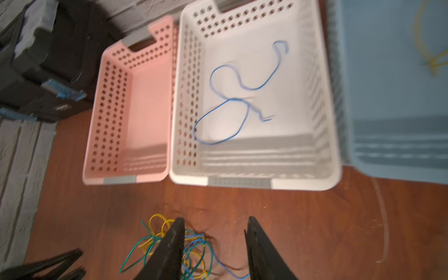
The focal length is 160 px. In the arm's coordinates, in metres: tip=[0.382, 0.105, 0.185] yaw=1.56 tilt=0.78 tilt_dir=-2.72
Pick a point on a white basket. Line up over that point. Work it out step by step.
White basket: at (303, 184)
Where the gripper would land: (217, 226)
Error right in the image ≈ 0.058 m
Error up in the image ≈ 0.022 m
Image right, in the arm's axes = (cos(yaw), sin(yaw)) = (cos(1.56), sin(1.56)) = (0.011, 1.000)
Image up, in the arm's axes = (-sin(yaw), cos(yaw)) = (-1.000, 0.011)
Move = error right × image right + error up × image up = 0.058 × (0.011, 1.000) + 0.022 × (-1.000, 0.011) = (-0.021, 0.058) m
Target = tip + move = (0.382, 0.105) + (-0.021, 0.058) = (0.361, 0.163) m
Distance to move = √((-0.021)² + 0.058²) = 0.062 m
Already lined up (within 0.02 m)? 0.062 ≥ 0.02, so no
